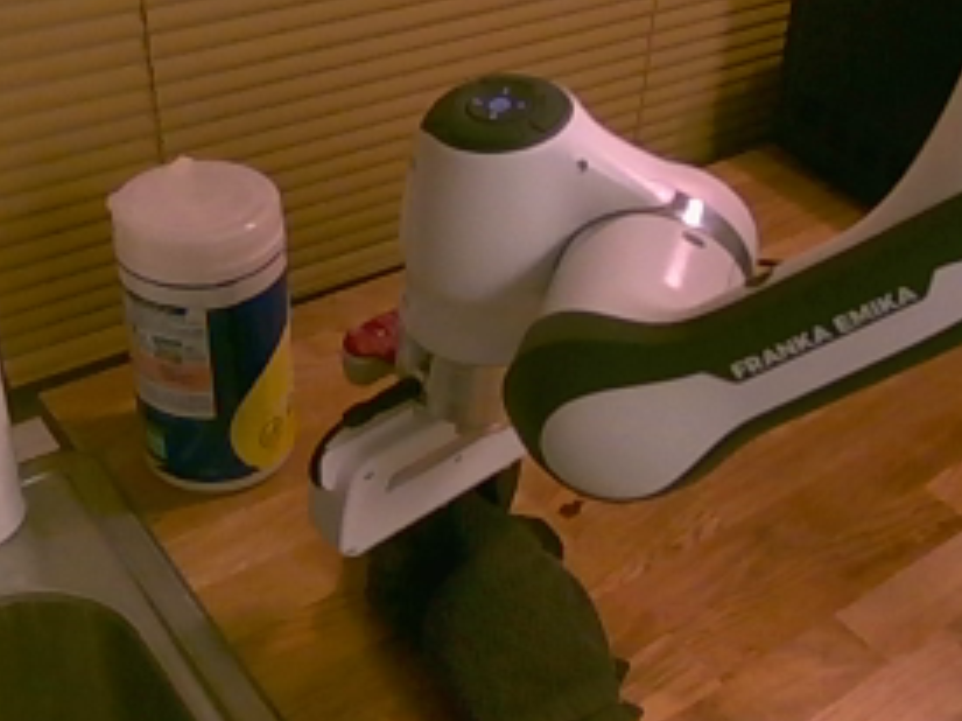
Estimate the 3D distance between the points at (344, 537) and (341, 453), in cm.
5.3
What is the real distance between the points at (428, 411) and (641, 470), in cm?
17.7
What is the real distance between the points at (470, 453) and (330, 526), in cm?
8.7
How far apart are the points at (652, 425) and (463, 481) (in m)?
0.23
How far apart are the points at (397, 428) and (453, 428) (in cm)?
3.6
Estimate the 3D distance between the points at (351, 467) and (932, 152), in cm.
34.0
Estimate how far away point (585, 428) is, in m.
0.60
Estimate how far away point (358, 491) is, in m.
0.73
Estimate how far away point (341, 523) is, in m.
0.74
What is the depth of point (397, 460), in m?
0.74
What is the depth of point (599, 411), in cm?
59.4
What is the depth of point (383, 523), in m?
0.76
